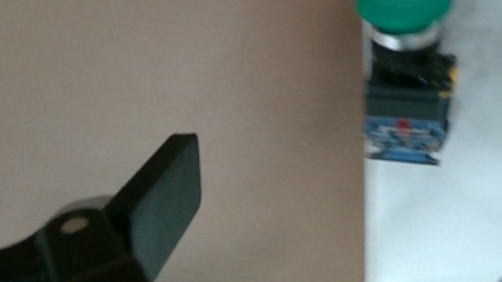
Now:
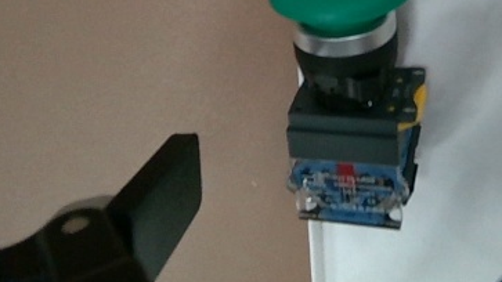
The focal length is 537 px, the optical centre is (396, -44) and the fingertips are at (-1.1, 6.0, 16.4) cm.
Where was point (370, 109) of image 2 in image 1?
[421, 82]
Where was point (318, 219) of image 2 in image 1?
[381, 158]
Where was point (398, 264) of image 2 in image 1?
[433, 192]
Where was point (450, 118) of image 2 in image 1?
[472, 89]
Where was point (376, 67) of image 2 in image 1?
[426, 54]
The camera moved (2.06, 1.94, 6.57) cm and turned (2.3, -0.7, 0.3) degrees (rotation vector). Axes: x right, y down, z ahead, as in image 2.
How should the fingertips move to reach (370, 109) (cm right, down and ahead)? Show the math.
In image 1: (421, 82)
Lens distortion: small
Corrected for the turn = (421, 82) rotated by (-2.3, 0.7, -0.3) degrees = (429, 105)
Shift in x = 429 − 370 = 59 px
Pixels from centre = 429 − 396 = 33 px
Depth = (focal length × move right − pixels from centre × move ahead) ÷ shift = (537 × 2.06 − 33 × 6.57) ÷ 59 = (1106.22 − 216.81) ÷ 59 = 889.41 ÷ 59 = 15.1 cm
Right of the camera = (x − centre x) × depth ÷ focal length = (370 − 396) × 15.1 ÷ 537 = -0.7 cm
Down from the camera = (y − centre y) × depth ÷ focal length = (109 − (-44)) × 15.1 ÷ 537 = 4.3 cm
From the fingertips = (right, down, depth) − fingertips = (-0.7, 4.3, 15.1) − (-1.1, 6.0, 16.4) = (0.4, -1.7, -1.3) cm
Would the fingertips close on that exact spot? maybe
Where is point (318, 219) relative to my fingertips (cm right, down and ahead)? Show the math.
In image 1: (381, 158)
Lens distortion: small
Corrected for the turn = (381, 158) rotated by (-2.3, 0.7, -0.3) degrees = (389, 183)
Shift in x = 389 − 318 = 71 px
Pixels from centre = 389 − 396 = -7 px
Depth = (focal length × move right − pixels from centre × move ahead) ÷ shift = (537 × 2.06 − (-7) × 6.57) ÷ 71 = (1106.22 − (-45.99)) ÷ 71 = 1152.21 ÷ 71 = 16.2 cm
Right of the camera = (x − centre x) × depth ÷ focal length = (318 − 396) × 16.2 ÷ 537 = -2.4 cm
Down from the camera = (y − centre y) × depth ÷ focal length = (219 − (-44)) × 16.2 ÷ 537 = 7.9 cm
From the fingertips = (right, down, depth) − fingertips = (-2.4, 7.9, 16.2) − (-1.1, 6.0, 16.4) = (-1.3, 1.9, -0.2) cm
Would the fingertips close on that exact spot? no
